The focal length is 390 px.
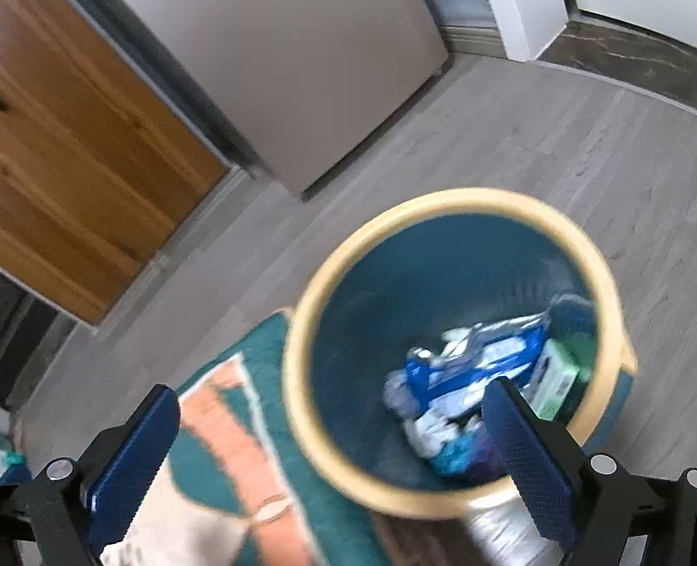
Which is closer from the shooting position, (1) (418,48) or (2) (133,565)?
(2) (133,565)

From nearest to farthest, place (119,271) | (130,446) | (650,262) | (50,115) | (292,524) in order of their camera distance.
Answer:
(130,446) → (292,524) → (650,262) → (50,115) → (119,271)

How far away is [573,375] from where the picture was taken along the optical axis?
0.302 meters

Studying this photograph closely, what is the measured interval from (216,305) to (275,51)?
56.0 centimetres

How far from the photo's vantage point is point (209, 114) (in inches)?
31.67

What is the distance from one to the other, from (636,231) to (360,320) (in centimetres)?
45.9

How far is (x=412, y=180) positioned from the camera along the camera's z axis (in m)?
0.752

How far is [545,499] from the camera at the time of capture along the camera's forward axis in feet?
0.230

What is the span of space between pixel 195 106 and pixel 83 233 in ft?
1.382

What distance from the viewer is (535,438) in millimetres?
81

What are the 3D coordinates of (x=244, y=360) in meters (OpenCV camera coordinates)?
(-0.104, 0.078, 0.375)

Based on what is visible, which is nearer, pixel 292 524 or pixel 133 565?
pixel 292 524

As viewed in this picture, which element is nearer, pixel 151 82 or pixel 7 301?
pixel 151 82

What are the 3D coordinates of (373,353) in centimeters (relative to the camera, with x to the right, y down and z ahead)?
(2.7, 7.4, 40.0)

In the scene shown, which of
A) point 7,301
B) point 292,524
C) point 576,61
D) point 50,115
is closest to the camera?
point 292,524

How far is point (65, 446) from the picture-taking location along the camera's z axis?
2.887 feet

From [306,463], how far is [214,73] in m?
0.647

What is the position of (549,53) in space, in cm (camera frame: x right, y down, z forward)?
(52.2, -58.4, 76.7)

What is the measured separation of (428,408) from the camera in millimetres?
395

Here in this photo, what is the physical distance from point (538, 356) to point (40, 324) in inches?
69.04

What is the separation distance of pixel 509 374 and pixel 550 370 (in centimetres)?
5.7

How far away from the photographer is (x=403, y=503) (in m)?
0.214

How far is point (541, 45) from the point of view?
2.528ft
